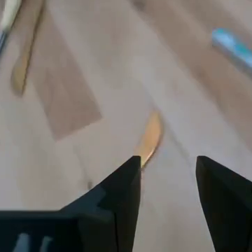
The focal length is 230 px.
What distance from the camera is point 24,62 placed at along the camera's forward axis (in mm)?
261

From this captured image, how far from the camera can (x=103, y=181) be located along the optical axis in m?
0.08

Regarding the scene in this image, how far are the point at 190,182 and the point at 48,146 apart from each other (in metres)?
0.13

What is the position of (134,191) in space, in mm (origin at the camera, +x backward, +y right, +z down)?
(-83, 3, 24)

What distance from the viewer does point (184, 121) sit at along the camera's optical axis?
19.9 centimetres

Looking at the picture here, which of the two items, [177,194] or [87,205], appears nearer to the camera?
[87,205]

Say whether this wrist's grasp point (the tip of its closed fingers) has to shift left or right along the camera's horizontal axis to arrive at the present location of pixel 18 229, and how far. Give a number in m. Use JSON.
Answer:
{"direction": "left", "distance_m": 0.039}

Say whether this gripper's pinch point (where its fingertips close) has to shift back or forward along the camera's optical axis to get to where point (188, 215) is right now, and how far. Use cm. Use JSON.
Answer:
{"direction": "forward", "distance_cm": 5.4}

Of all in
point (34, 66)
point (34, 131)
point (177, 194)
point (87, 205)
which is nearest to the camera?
point (87, 205)

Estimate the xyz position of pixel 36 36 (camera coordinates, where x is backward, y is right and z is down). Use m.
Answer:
(-0.284, -0.106, -0.108)

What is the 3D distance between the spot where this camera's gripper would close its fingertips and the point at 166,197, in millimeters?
73

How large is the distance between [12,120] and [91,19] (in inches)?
5.96

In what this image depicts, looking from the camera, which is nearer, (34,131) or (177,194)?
(177,194)

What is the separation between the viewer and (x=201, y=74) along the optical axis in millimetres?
220

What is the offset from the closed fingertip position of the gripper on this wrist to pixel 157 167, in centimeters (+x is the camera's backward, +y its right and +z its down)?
(-7.6, 0.5, 1.5)

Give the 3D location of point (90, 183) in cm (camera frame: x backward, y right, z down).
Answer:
(-18.9, -2.9, 4.7)

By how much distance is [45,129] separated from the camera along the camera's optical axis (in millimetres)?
224

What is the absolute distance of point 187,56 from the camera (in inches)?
9.23

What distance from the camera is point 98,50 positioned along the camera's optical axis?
26.0cm

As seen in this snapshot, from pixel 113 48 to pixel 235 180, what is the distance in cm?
21.8

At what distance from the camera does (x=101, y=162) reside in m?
0.20

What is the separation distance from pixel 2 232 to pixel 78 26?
283 mm

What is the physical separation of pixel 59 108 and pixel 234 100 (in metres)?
0.17

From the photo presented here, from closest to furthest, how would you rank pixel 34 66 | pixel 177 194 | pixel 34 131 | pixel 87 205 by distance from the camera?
1. pixel 87 205
2. pixel 177 194
3. pixel 34 131
4. pixel 34 66

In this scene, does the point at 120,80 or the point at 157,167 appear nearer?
the point at 157,167

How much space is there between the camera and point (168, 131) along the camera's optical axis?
7.77 inches

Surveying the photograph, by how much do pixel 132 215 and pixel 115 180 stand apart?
0.052 ft
